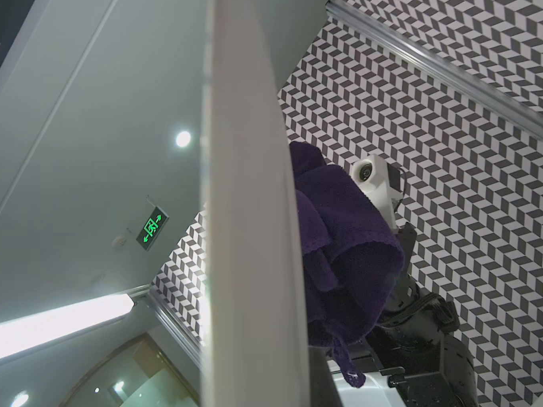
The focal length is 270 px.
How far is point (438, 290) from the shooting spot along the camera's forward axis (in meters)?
0.666

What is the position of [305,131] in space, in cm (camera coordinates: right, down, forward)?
(9.6, -18.9, 75.6)

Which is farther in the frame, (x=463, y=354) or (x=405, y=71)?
(x=405, y=71)

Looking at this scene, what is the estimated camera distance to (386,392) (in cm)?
30.9

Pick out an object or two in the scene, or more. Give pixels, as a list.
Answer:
- plate (246,203)
- purple cloth (342,237)

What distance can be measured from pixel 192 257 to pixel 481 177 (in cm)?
81.0

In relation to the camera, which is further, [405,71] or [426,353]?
[405,71]

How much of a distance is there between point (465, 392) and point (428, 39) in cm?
68.8

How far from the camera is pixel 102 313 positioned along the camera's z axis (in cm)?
67.4

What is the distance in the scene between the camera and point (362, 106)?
0.721m

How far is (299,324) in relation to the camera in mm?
97

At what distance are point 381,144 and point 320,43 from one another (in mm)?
319

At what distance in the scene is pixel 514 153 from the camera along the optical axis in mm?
633

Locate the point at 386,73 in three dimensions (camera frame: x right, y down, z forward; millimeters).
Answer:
(305, -324, 711)

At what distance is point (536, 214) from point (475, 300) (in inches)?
9.07

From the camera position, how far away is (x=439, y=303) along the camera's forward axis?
292 millimetres

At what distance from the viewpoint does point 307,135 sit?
75.7cm

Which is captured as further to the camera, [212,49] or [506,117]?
[506,117]
